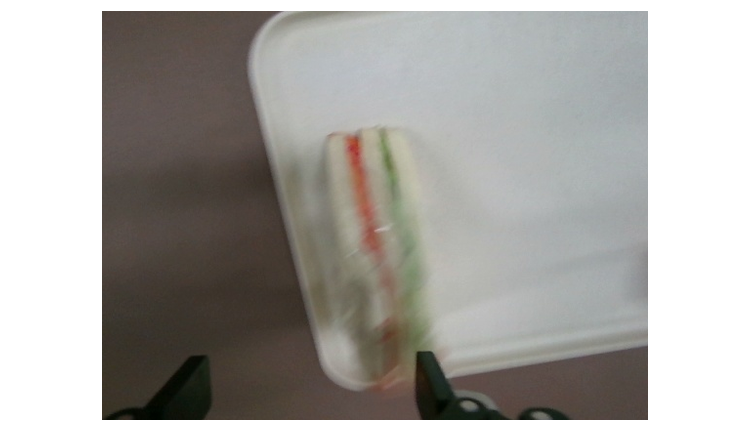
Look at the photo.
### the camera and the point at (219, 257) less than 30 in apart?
yes

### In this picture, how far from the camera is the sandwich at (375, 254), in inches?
9.8 in

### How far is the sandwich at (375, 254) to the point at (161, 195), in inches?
6.0 in

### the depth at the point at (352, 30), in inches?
9.1 in

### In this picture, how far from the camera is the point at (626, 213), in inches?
10.6 in

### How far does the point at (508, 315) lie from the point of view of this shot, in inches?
11.3 in

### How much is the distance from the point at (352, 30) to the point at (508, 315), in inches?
9.0 in

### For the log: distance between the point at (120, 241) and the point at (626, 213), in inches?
14.1 in

